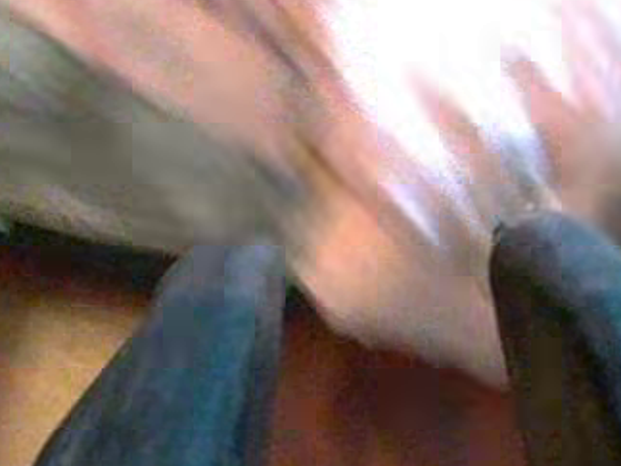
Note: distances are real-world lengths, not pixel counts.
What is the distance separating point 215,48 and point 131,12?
0.136 ft

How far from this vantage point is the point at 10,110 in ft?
1.47

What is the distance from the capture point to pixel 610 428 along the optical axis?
0.202ft

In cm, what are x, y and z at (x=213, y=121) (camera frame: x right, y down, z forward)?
(-5.1, -5.8, 40.6)

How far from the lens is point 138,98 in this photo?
0.41 metres

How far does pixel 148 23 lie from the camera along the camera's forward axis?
36.4 centimetres

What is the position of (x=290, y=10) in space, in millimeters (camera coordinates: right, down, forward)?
(-10, -100, 346)

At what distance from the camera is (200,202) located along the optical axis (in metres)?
0.51

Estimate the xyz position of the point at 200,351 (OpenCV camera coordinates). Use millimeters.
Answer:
(-10, 10, 68)

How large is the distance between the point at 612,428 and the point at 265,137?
0.35m

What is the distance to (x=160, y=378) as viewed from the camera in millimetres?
65

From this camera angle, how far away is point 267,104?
380 mm

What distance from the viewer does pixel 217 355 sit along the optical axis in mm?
68

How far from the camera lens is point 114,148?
1.517ft
